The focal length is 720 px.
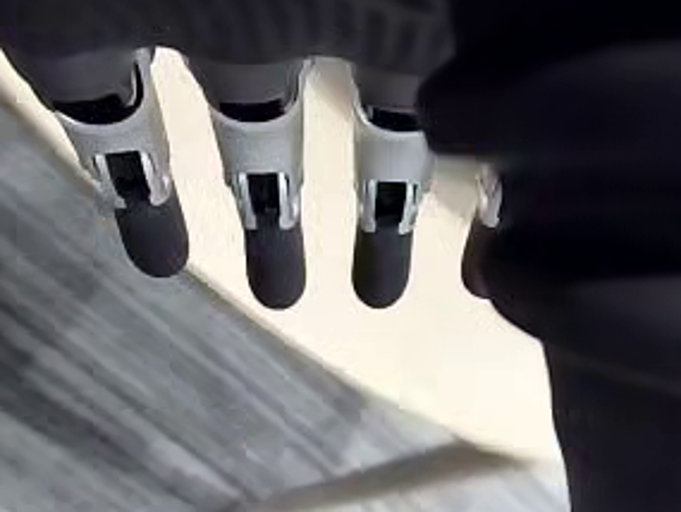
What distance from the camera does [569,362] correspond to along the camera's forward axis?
0.06m

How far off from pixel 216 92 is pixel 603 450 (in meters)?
0.10

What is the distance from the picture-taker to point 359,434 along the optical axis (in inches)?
27.02

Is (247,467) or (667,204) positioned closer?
(667,204)

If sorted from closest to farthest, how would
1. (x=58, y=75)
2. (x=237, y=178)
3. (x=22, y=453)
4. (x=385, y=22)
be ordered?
(x=385, y=22), (x=58, y=75), (x=237, y=178), (x=22, y=453)

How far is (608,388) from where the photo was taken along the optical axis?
0.06m

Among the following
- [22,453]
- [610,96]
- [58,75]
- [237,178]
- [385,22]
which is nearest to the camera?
[610,96]

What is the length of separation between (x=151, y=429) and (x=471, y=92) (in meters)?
0.58

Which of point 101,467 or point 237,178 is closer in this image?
point 237,178

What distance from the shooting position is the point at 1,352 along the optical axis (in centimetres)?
57.4

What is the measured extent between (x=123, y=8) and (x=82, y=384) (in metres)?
0.54

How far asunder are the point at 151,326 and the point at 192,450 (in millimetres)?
111

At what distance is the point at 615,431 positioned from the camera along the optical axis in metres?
0.06

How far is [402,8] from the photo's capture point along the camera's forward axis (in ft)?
0.27

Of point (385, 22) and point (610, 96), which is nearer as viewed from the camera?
point (610, 96)

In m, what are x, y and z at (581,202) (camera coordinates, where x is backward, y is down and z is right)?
(-0.055, -0.004, 0.018)

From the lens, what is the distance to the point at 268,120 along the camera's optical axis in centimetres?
14.4

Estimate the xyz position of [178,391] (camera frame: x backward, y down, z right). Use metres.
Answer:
(-0.622, 0.117, -0.140)

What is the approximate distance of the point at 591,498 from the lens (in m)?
0.06

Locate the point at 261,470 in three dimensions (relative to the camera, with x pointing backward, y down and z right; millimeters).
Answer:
(-631, 191, -73)

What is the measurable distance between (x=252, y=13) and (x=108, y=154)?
6.0cm

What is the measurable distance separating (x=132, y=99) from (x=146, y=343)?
20.62 inches

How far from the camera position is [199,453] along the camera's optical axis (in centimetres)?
61.1
